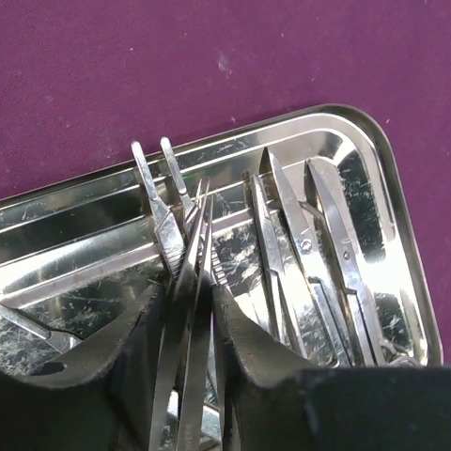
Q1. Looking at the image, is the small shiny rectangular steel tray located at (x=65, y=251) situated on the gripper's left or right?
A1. left

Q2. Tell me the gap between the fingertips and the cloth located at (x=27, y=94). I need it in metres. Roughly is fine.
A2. 0.10

